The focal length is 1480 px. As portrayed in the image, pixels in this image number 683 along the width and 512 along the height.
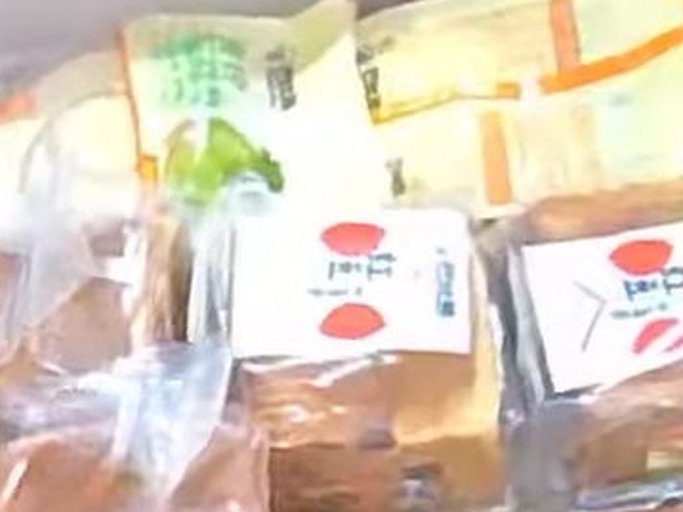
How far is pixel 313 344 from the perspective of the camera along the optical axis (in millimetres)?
419

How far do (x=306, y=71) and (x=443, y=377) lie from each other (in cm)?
15.9

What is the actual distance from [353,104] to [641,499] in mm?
170

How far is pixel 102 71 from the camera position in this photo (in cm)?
53.1

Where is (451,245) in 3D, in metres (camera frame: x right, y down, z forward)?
(0.032, -0.003, 0.433)

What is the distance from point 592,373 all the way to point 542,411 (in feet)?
0.06

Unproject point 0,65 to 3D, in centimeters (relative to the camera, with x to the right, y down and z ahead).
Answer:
(-11.9, -6.6, 54.2)

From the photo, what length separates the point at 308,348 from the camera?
0.42 m

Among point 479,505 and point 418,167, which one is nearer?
point 479,505

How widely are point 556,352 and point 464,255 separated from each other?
0.04 m

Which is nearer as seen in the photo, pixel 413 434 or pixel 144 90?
pixel 413 434

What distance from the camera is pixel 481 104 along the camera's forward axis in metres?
0.50

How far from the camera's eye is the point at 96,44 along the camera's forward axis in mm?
537

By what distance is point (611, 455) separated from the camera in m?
0.44

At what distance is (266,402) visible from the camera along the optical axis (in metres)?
0.41

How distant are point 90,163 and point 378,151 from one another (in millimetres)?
94

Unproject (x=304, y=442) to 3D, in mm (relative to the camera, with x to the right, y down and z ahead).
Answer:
(-10, 52, 412)

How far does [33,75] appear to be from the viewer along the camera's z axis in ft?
1.78

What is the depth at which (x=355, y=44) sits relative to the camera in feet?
1.72

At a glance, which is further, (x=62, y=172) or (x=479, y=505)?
(x=62, y=172)
